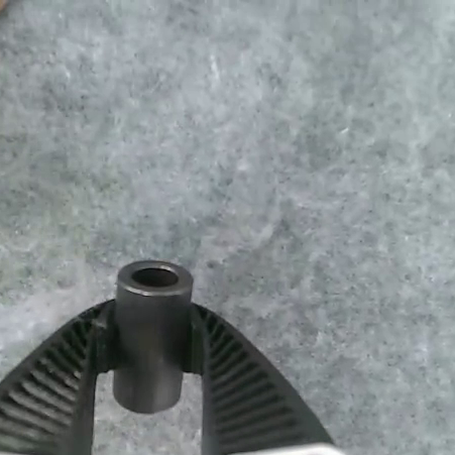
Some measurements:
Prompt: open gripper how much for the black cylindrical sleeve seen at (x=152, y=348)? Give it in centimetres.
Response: It's about 1.9 centimetres across.

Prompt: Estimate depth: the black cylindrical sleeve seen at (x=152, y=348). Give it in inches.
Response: The black cylindrical sleeve seen at (x=152, y=348) sits about 4.5 inches away.

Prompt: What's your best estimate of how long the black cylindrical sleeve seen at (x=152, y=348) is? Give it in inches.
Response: Roughly 1.6 inches at its longest.

